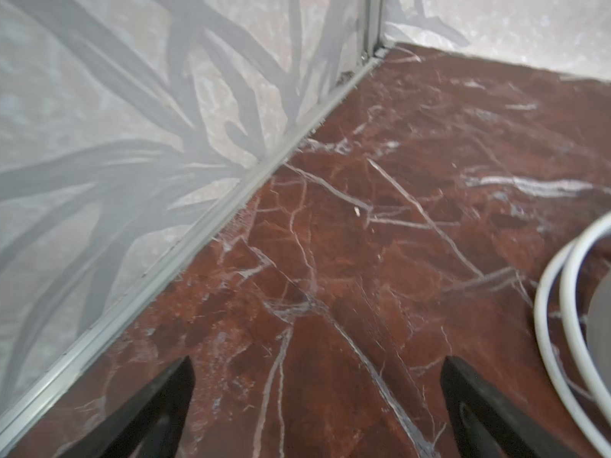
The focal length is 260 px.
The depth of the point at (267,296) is 199 millimetres.
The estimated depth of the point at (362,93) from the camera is 324 millimetres.
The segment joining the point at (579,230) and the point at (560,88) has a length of 191 millimetres.
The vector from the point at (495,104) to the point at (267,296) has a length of 311 millimetres.
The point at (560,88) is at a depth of 276 millimetres.
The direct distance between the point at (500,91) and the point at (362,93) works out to 159 millimetres.
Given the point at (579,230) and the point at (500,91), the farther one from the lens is the point at (500,91).
